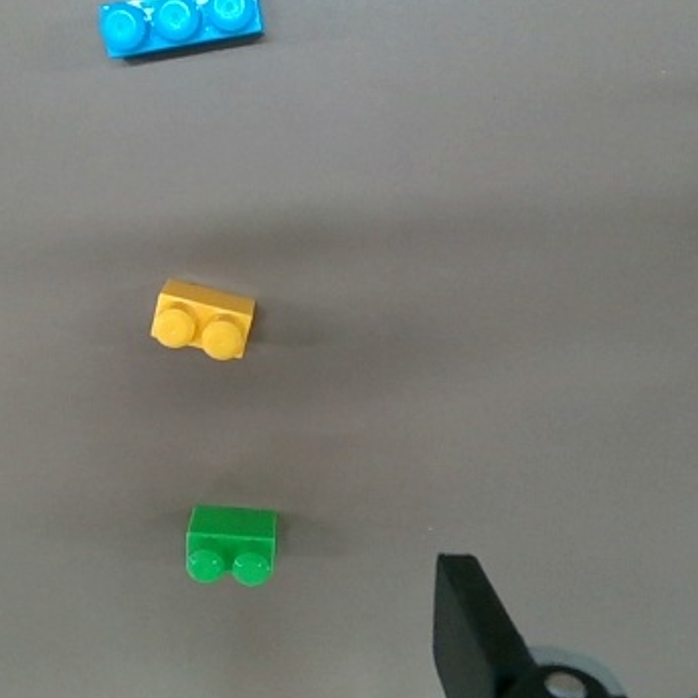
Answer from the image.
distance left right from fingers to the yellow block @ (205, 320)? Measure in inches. 1 in left
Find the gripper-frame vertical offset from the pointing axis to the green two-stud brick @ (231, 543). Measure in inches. 6 in down
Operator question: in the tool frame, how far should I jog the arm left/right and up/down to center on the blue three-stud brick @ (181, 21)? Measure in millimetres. 34 mm left / 182 mm up
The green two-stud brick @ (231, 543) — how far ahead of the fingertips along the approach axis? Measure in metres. 0.38 m
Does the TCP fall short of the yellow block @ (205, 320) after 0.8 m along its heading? no
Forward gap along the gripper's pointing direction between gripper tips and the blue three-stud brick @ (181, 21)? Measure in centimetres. 30 cm
